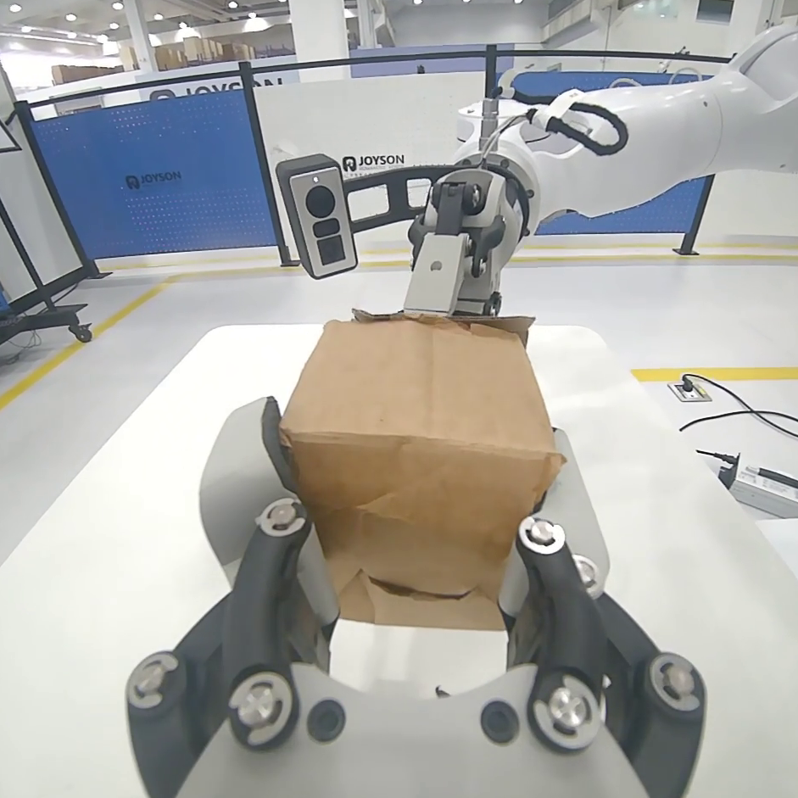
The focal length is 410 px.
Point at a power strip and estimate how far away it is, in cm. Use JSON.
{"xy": [772, 492], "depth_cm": 101.9}
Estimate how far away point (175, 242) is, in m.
2.870
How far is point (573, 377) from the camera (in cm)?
50.8
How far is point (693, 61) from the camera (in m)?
2.276
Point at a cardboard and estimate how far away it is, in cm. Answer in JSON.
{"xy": [418, 429], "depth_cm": 9.7}
